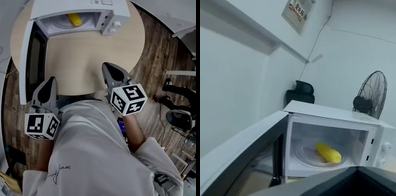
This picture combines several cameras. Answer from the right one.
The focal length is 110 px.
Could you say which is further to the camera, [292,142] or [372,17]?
[372,17]

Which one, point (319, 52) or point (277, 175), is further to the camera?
point (319, 52)

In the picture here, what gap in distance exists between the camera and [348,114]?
0.49 metres

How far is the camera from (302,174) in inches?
14.94

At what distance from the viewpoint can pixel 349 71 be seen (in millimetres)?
1582

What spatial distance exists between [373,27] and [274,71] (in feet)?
5.26

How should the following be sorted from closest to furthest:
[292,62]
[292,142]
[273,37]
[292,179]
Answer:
[292,179] < [292,142] < [273,37] < [292,62]

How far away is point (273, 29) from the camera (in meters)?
1.04

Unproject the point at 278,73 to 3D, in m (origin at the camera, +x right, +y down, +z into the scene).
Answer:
(-0.220, -0.263, 1.378)

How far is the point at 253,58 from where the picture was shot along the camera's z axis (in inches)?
44.78

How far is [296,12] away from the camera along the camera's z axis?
1230mm

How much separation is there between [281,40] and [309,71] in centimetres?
77.6

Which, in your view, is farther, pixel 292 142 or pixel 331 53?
pixel 331 53

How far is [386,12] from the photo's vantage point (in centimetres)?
131.3

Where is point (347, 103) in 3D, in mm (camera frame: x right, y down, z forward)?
(714, 76, 1586)

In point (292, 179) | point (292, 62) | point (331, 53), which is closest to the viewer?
point (292, 179)

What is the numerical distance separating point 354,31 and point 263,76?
146.8 centimetres

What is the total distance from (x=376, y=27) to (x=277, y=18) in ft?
4.85

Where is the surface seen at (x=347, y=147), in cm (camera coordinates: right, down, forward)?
(23.2, 24.9, 50.5)

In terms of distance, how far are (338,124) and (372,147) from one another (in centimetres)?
18.5

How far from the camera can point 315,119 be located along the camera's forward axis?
359mm

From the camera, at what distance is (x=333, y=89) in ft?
5.56

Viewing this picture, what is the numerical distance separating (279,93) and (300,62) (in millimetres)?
537
